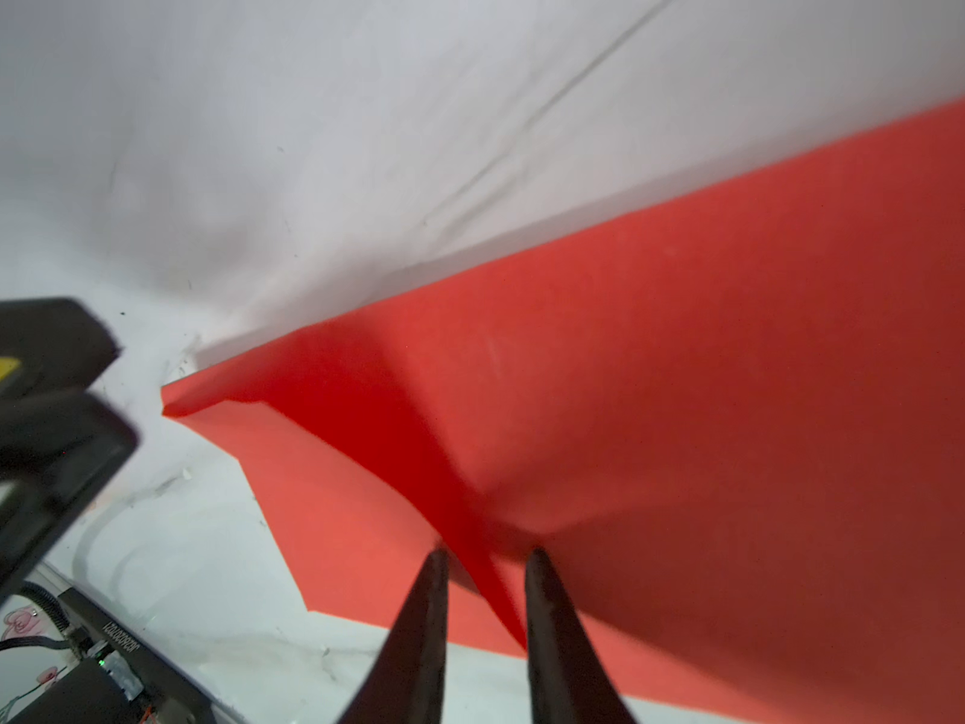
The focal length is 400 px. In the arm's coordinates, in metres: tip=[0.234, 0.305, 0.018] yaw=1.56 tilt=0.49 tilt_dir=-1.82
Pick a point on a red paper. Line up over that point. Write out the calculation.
Red paper: pixel (748, 396)
Where the gripper would land: (485, 558)
Offset right in the picture ≈ 0.044 m
Offset up in the picture ≈ 0.051 m
Picture right, in the arm's axes = (cos(yaw), sin(yaw)) = (cos(1.56), sin(1.56)) = (0.011, 1.000)
Picture up, in the arm's axes = (-sin(yaw), cos(yaw)) = (-1.000, 0.011)
Move = offset right * picture right + offset up * picture up = 0.044 * (0.011, 1.000) + 0.051 * (-1.000, 0.011) = (-0.051, 0.045) m
New position = tip + move = (0.234, 0.305) + (-0.051, 0.045) = (0.183, 0.350) m
Length of the move = sqrt((-0.051)^2 + 0.045^2) = 0.068 m
Lined up before the move (within 0.02 m)? 0.068 >= 0.02, so no
